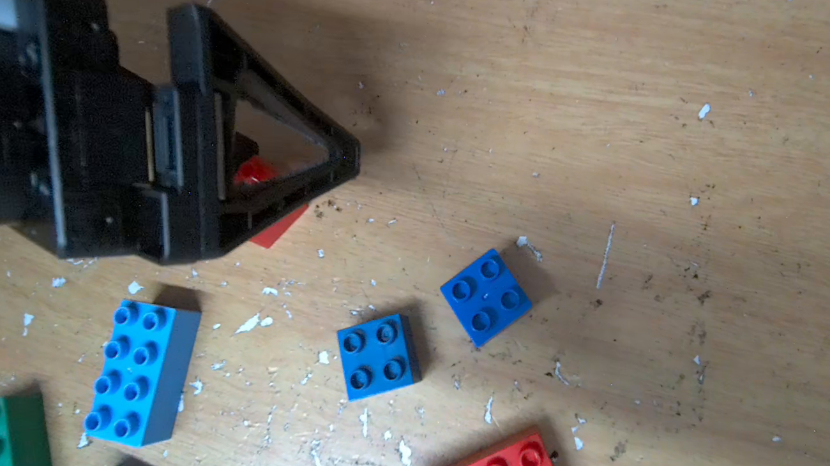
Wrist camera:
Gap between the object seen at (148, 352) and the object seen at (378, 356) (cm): 8 cm
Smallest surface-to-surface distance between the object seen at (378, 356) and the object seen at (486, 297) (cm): 2 cm
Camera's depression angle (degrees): 70 deg
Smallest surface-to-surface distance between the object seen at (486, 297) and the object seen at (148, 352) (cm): 13 cm
